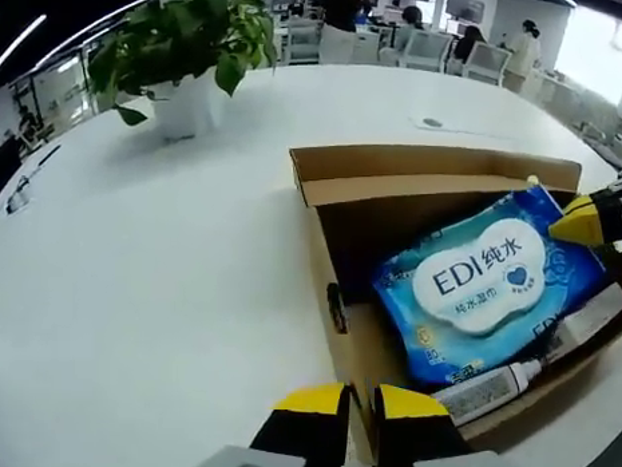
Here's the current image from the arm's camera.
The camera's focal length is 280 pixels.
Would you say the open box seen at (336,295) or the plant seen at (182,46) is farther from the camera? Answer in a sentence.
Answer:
Between the open box seen at (336,295) and the plant seen at (182,46), the object deeper in the scene is the plant.
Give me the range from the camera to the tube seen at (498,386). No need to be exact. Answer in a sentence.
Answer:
From the lens, the tube seen at (498,386) is about 5 inches away.
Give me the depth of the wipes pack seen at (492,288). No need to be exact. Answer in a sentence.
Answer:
The range from the camera to the wipes pack seen at (492,288) is 6 inches.
